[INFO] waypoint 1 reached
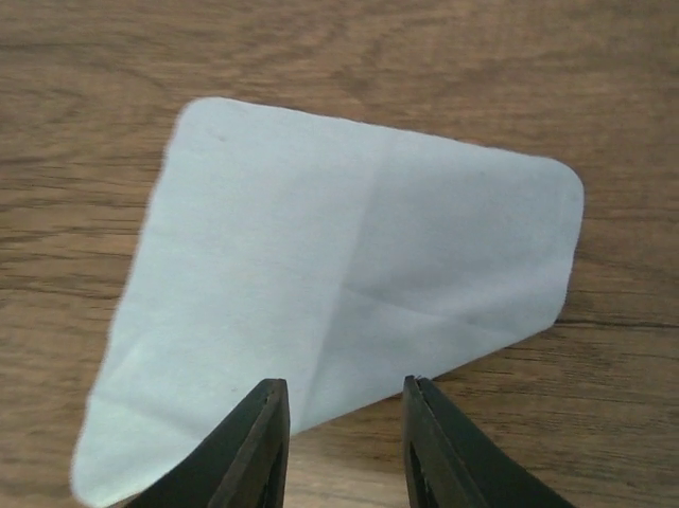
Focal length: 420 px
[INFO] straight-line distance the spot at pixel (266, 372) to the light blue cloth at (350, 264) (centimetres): 4
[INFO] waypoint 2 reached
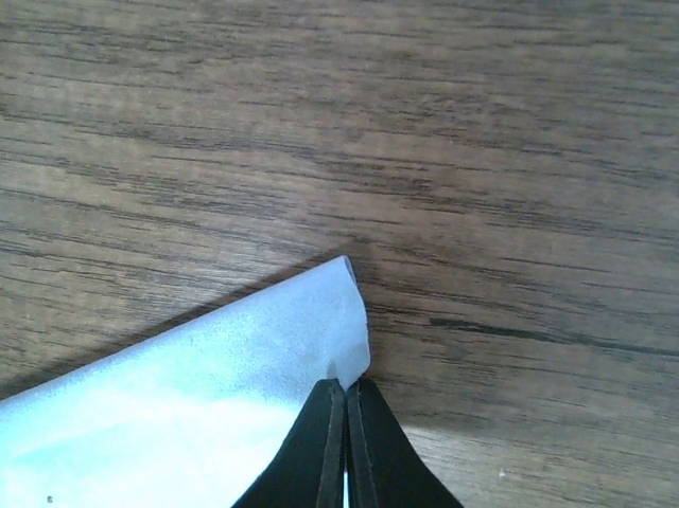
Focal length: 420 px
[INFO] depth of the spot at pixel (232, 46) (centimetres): 8
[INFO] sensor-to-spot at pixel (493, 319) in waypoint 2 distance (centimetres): 9
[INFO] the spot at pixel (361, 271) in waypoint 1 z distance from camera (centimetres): 13
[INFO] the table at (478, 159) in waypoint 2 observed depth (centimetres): 8
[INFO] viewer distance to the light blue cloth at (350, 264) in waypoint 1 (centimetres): 13
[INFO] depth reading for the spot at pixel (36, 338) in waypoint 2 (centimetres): 11
